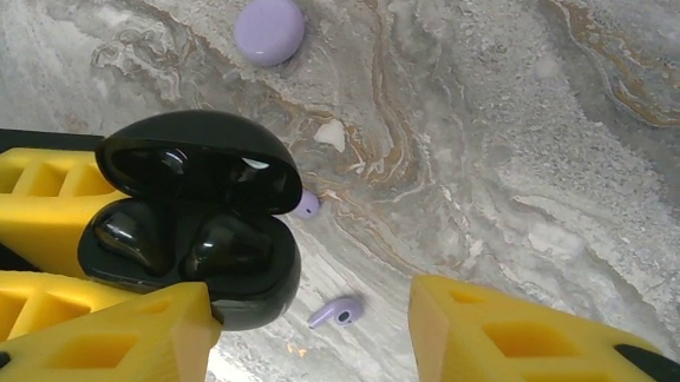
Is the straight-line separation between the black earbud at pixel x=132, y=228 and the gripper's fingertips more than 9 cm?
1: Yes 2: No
2: No
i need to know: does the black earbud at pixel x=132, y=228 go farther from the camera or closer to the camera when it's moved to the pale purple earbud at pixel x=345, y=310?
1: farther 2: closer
1: farther
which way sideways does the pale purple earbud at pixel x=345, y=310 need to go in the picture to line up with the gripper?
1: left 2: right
1: left
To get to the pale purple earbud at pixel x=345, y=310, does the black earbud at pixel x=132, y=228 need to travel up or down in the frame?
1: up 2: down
2: down
